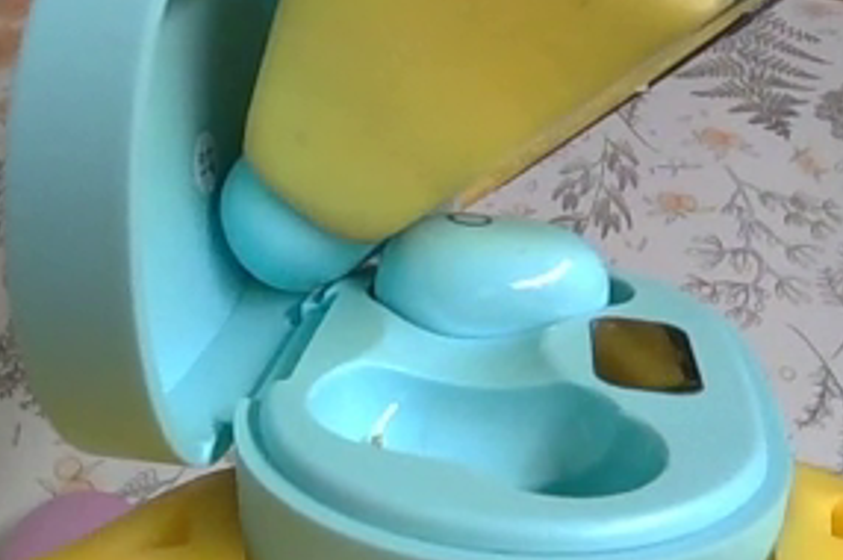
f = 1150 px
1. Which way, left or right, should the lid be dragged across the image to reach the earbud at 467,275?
Right.
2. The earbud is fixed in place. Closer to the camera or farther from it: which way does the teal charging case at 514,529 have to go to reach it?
Farther.
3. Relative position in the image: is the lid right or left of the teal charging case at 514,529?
Left.
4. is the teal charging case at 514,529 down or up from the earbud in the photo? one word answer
Down.
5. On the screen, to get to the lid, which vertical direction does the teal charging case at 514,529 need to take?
Up.
